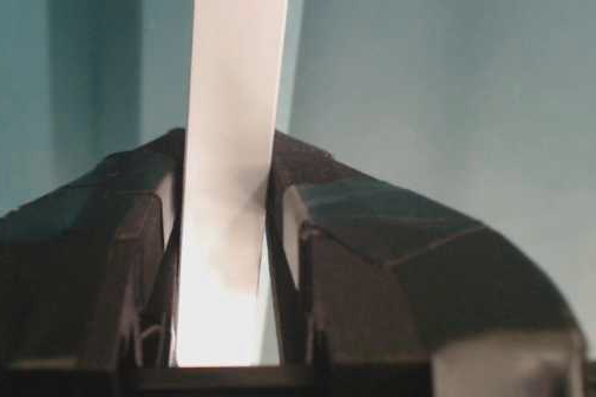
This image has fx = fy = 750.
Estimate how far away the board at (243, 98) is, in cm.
12.8
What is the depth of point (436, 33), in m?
0.241
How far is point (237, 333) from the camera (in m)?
0.143
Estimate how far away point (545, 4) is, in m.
0.238
